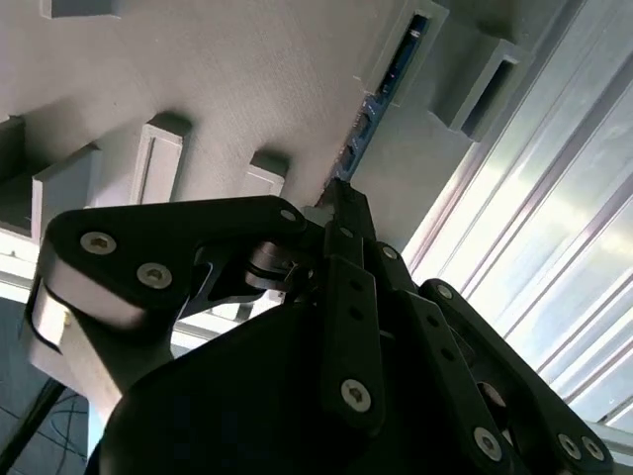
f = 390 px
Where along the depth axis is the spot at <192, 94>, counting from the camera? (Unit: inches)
About 6.7 inches.

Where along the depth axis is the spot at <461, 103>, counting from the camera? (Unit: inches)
About 5.8 inches.

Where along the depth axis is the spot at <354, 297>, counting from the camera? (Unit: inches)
About 3.6 inches.

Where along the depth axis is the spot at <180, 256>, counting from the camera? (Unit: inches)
About 3.3 inches.

